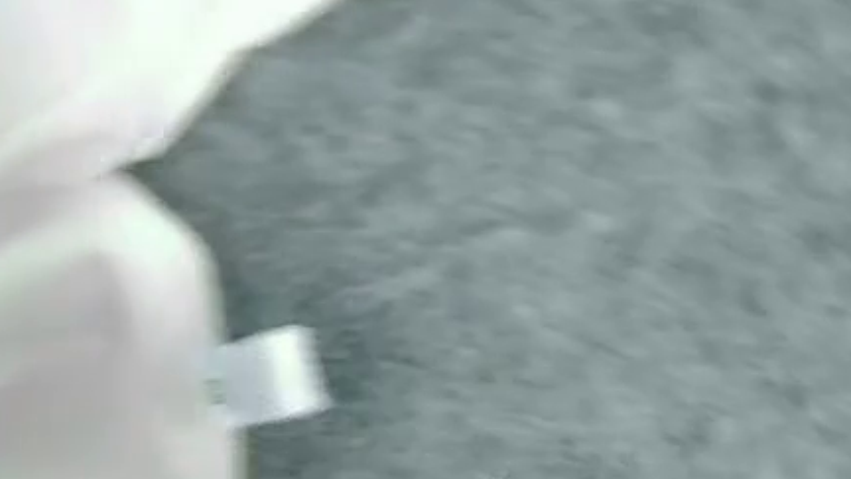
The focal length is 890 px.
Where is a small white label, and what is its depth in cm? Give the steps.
Pixel: (264, 379)
Opposite edges: (207, 395), (319, 365)
Size in pixels = sqrt((319 - 207)^2 + (395 - 365)^2) = 116 px
Physical size: about 2.1 cm
Distance from the camera = focal length * physical size / size in pixels = 890 * 2.1 / 116 = 16.1 cm
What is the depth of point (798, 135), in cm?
15.0
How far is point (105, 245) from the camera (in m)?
0.160
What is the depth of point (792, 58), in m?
0.149
